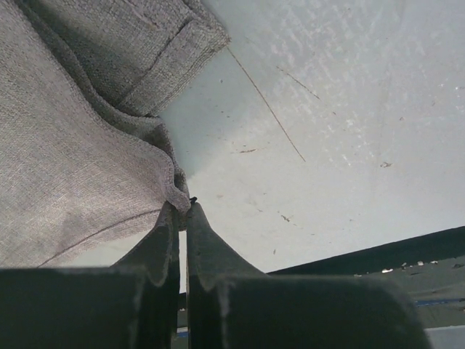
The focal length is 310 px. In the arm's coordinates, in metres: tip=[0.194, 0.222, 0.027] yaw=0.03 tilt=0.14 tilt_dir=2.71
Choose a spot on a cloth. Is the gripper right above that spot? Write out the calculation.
Cloth: at (29, 172)
Spot straight below the gripper: (187, 185)
Offset right in the picture ≈ -0.083 m
Offset up in the picture ≈ 0.000 m
Picture right, in the arm's axes = (cos(yaw), sin(yaw)) = (cos(0.03), sin(0.03)) = (1.000, 0.030)
Picture up, in the arm's axes = (-sin(yaw), cos(yaw)) = (-0.030, 1.000)
Move = offset right × picture right + offset up × picture up = -0.083 × (1.000, 0.030) + 0.000 × (-0.030, 1.000) = (-0.083, -0.002) m
New position = tip + move = (0.194, 0.222) + (-0.083, -0.002) = (0.111, 0.220) m
Distance to move = √((-0.083)² + (-0.002)²) = 0.083 m
Lined up (within 0.02 m)? 0.083 ≥ 0.02, so no
